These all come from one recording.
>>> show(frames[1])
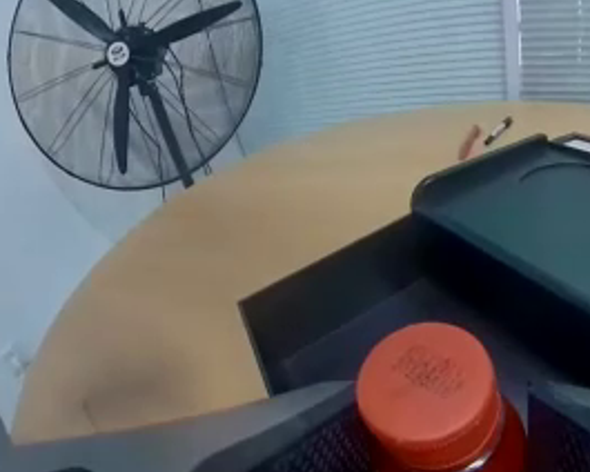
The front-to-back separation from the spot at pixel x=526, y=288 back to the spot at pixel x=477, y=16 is 0.51 m.
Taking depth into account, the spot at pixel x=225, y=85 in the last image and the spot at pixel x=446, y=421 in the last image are 1.07 m apart.
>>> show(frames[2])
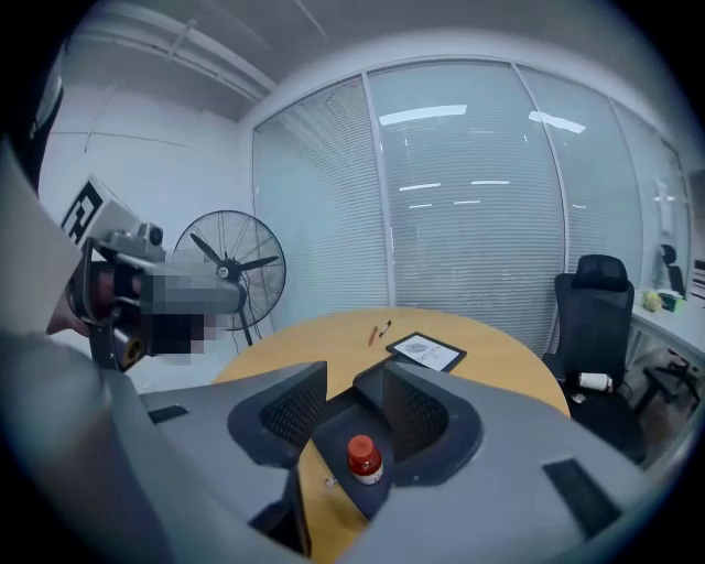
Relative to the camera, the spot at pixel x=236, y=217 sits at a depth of 0.88 m.
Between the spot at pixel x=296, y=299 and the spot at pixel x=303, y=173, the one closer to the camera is the spot at pixel x=303, y=173.
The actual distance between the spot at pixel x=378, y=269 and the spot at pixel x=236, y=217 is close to 0.95 m.
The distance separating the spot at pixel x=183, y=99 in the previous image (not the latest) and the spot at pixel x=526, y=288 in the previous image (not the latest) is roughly 1.08 m.
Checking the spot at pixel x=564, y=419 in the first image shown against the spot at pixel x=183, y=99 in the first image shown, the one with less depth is the spot at pixel x=564, y=419 in the first image shown.
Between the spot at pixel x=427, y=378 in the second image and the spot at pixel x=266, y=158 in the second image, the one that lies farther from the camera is the spot at pixel x=266, y=158 in the second image.
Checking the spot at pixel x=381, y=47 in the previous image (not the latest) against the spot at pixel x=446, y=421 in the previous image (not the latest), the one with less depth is the spot at pixel x=446, y=421 in the previous image (not the latest).
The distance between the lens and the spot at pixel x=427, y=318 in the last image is 0.71 m.
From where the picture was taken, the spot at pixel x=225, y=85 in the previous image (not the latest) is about 0.99 m away.
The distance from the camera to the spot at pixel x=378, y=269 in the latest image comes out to 0.98 m.
